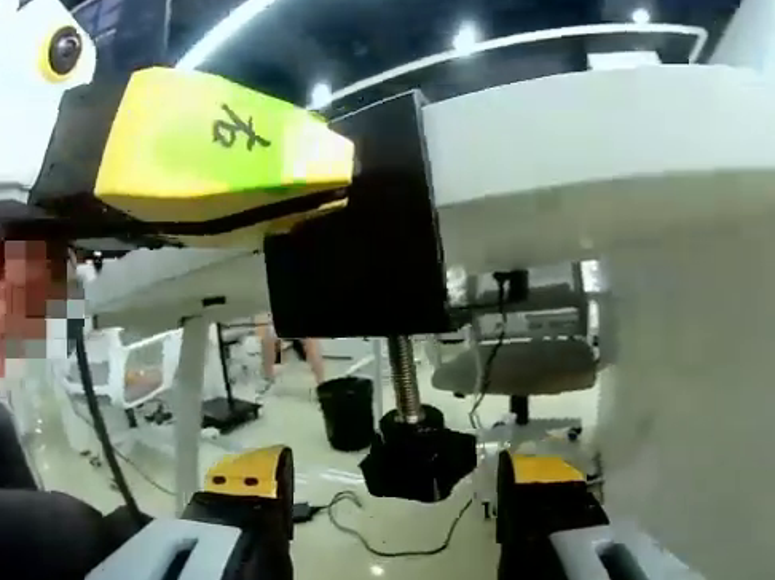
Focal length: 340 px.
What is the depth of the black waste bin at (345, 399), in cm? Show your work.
True size ≈ 21.8 cm
Opposite edges: (323, 414), (373, 412)
Size in pixels = √((373 - 323)² + (414 - 412)²) = 50 px
Depth = focal length × true size / size in pixels = 340 × 21.8 / 50 = 148.2 cm
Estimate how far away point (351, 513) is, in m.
0.903
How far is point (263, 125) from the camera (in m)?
0.055
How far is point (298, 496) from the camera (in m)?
1.013
